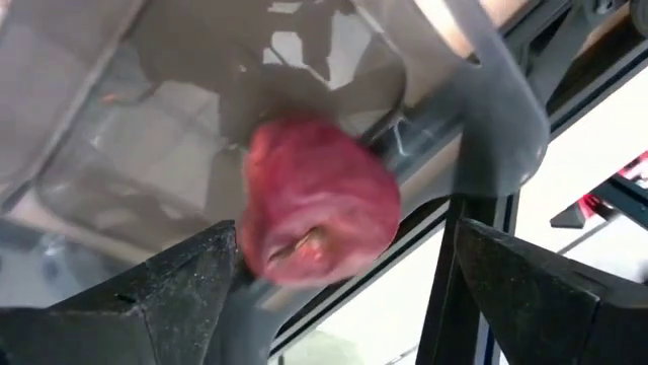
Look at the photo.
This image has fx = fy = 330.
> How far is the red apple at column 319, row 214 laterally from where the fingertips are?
Left 0.01 m
